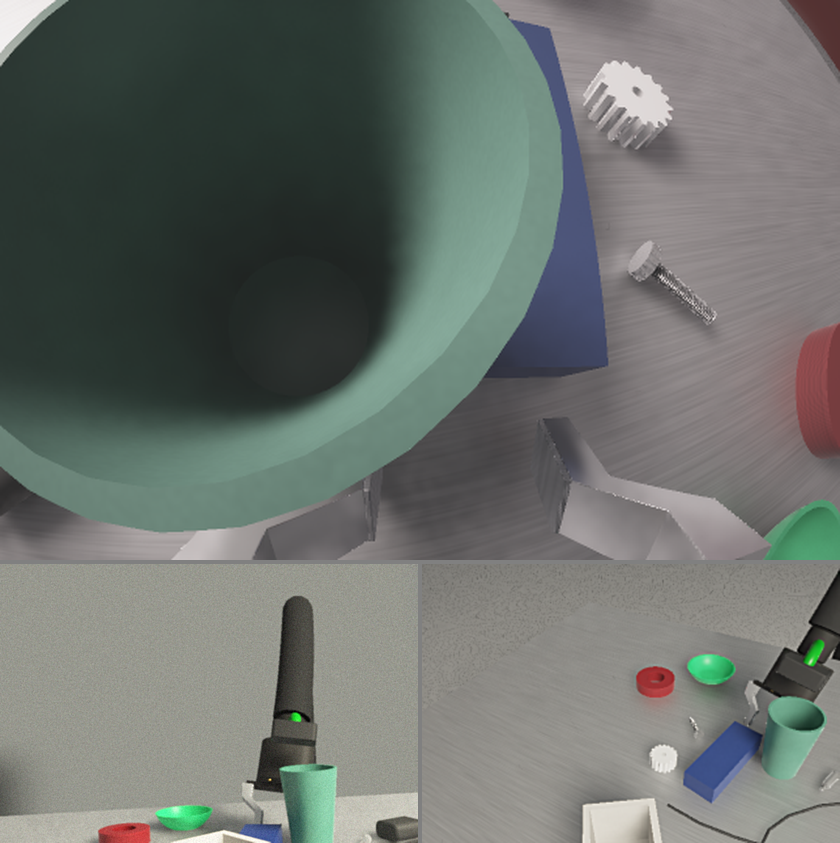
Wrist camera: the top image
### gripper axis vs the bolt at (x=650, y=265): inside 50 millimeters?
No

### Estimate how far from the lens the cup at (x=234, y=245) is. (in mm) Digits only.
102

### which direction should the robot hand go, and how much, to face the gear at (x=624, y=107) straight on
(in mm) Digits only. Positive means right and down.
[+71, -100]

